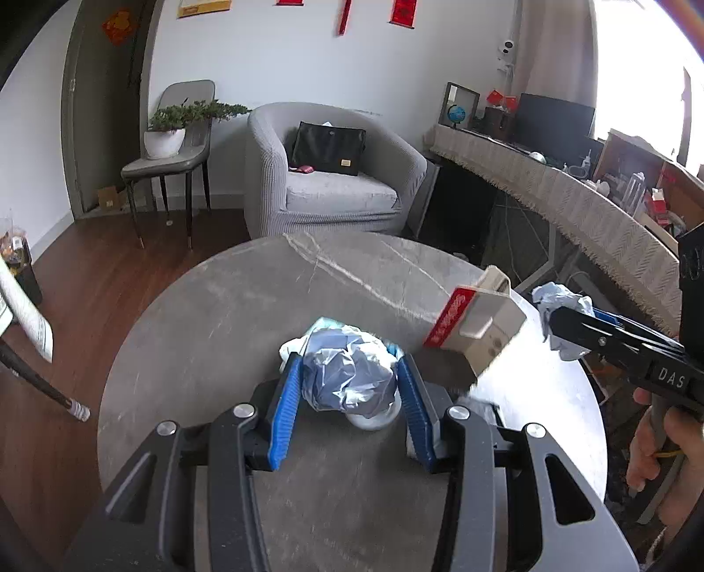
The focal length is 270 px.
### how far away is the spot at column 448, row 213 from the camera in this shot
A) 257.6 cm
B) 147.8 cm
B)

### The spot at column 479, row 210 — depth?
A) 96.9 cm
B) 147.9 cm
B)

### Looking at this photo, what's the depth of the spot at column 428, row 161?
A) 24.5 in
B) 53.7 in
B)

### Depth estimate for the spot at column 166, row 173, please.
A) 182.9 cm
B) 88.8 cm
B)

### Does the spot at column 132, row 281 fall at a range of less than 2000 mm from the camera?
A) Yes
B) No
A)

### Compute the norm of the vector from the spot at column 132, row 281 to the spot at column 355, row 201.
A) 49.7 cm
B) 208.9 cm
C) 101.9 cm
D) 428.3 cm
C)

